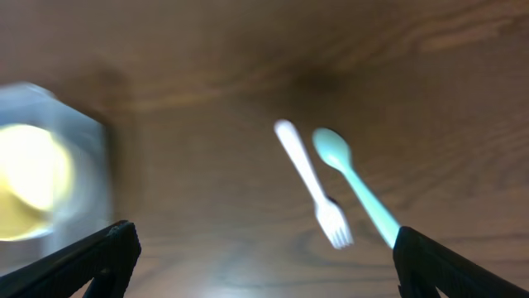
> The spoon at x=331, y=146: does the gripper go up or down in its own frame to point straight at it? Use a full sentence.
For pointing at the spoon at x=331, y=146, the required vertical shift in the end effector's frame is down.
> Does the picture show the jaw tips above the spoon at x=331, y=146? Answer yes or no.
No.
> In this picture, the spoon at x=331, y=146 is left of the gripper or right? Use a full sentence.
In the photo, the spoon at x=331, y=146 is found to the right of the gripper.
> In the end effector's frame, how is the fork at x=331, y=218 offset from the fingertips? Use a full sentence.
The fingertips will meet the fork at x=331, y=218 after a gripper-frame move of 0.077 m right, 0.125 m down and 0.169 m forward.
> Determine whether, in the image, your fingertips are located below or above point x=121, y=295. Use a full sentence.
In the image, the fingertips are above point x=121, y=295.
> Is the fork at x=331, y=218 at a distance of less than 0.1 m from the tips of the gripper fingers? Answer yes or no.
No.
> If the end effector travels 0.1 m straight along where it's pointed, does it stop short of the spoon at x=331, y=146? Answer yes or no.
Yes.
